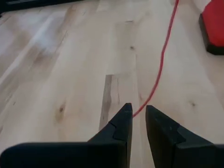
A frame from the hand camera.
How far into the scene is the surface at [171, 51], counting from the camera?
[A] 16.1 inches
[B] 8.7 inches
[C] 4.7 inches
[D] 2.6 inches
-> [B] 8.7 inches
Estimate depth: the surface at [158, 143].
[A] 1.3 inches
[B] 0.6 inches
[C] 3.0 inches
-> [C] 3.0 inches
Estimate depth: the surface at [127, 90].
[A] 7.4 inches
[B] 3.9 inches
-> [A] 7.4 inches
